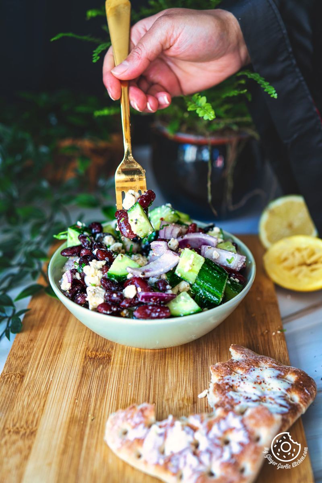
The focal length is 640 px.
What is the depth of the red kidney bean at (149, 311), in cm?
45.8
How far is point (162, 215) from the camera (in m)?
0.546
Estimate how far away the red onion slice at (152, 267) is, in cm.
48.4
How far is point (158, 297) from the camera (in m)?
0.464
